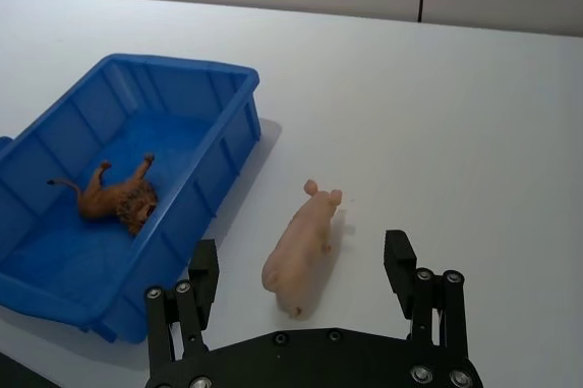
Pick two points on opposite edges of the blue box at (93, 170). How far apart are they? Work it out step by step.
Actual span: about 18.0 cm
Edges: (25, 131), (202, 232)
Span in the image = sqrt((202 - 25)^2 + (232 - 131)^2) = 204 px
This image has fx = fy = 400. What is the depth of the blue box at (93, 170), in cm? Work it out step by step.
Depth = focal length * actual span / span in the image = 400 * 18.0 / 204 = 35.3 cm
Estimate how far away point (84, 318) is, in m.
0.228
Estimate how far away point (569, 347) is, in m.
0.249
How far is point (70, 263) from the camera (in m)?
0.333
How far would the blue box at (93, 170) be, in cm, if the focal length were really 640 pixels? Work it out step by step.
Depth = focal length * actual span / span in the image = 640 * 18.0 / 204 = 56.5 cm
